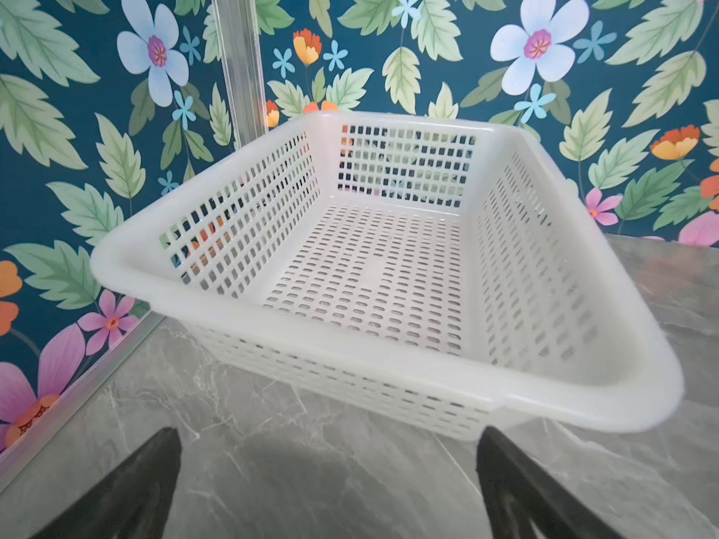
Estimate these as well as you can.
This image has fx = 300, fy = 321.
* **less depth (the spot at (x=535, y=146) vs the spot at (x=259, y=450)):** The spot at (x=259, y=450)
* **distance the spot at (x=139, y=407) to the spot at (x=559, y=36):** 511 mm
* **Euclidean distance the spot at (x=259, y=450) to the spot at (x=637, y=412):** 180 mm
